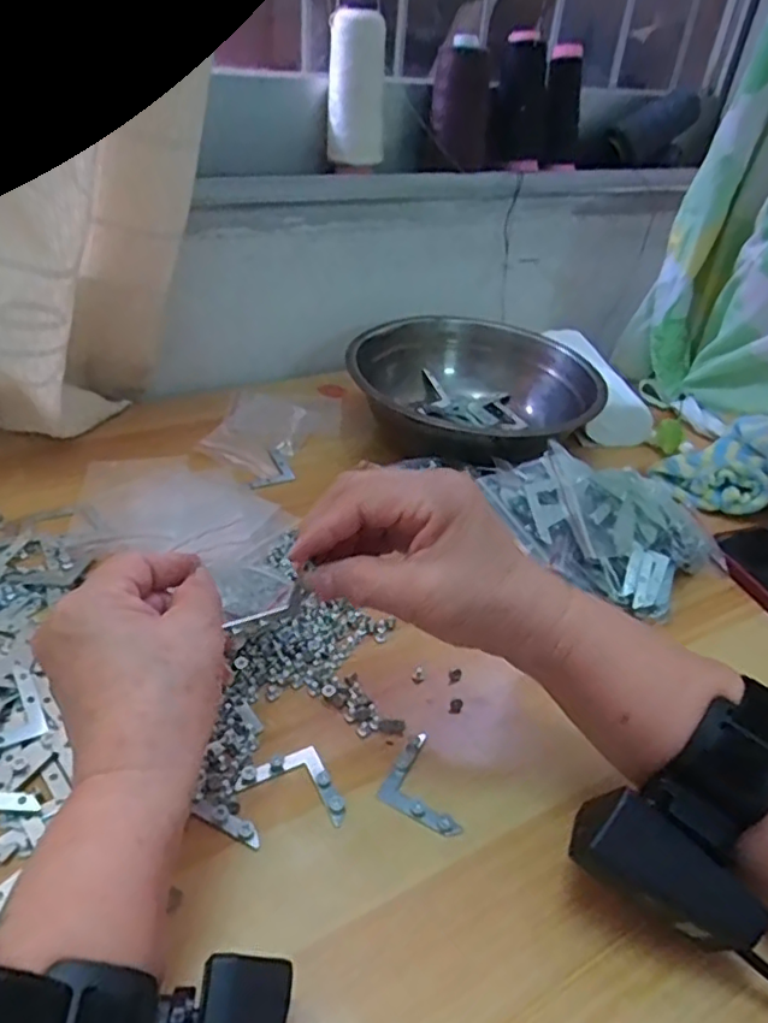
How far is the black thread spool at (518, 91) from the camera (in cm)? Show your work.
Edge pixels: (523, 29), (518, 171)
Actual span ≈ 14.3 cm
Span in the image = √((523 - 518)² + (171 - 29)²) = 142 px
Focal length ≈ 690 px
Depth = focal length · actual span / span in the image = 690 · 14.3 / 142 = 69.5 cm
